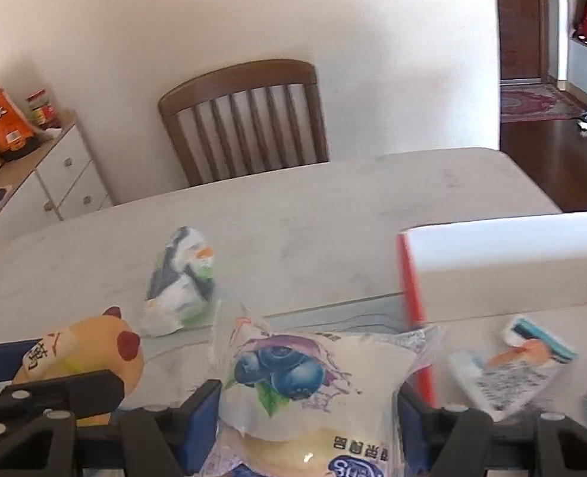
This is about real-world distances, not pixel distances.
Distance (point (x=546, y=72), point (x=126, y=167)) - 284 centimeters
depth at point (x=417, y=45) - 115 centimeters
camera range to point (x=546, y=72) - 265 centimeters
distance camera to point (x=270, y=371) - 13 centimeters
